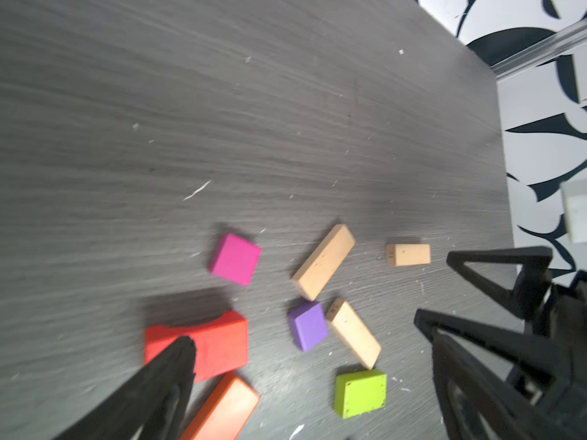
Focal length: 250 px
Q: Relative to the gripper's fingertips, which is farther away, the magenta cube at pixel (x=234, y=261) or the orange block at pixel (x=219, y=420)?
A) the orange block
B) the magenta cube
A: A
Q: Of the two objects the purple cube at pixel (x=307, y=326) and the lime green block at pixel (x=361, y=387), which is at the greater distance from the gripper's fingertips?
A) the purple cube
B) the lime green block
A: B
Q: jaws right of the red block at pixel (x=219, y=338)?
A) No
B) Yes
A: B
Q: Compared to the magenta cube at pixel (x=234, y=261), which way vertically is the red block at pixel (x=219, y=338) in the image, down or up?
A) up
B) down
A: B
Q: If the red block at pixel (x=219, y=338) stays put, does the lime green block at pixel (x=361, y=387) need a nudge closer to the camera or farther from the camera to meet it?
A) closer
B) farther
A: A
